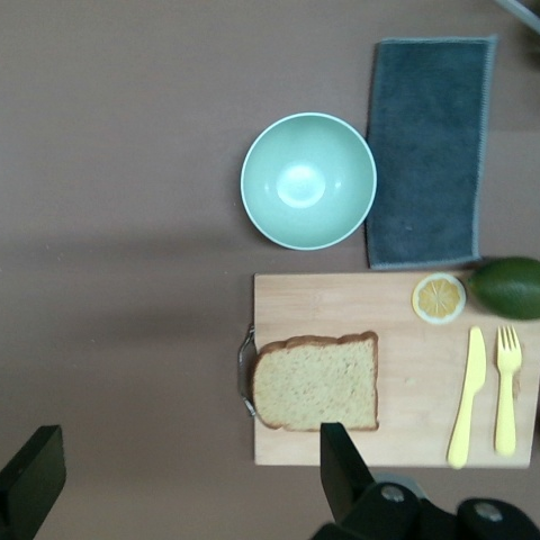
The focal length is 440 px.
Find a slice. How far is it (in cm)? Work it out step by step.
Position in the image: (313, 379)
Edge pixels: (253, 380), (376, 380)
Size in pixels = 376 − 253 = 123 px
Real size ≈ 14.2 cm
Depth = focal length × real size ÷ size in pixels = 440 × 14.2 ÷ 123 = 50.8 cm
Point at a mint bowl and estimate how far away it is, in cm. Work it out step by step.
Position in the image: (307, 186)
Edge pixels: (308, 113), (308, 249)
Size in pixels = 249 − 113 = 136 px
Real size ≈ 13.4 cm
Depth = focal length × real size ÷ size in pixels = 440 × 13.4 ÷ 136 = 43.4 cm
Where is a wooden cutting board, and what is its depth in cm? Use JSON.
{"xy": [423, 357], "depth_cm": 49.7}
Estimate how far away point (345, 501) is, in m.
0.117
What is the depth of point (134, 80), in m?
0.467
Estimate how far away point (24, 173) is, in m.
0.488
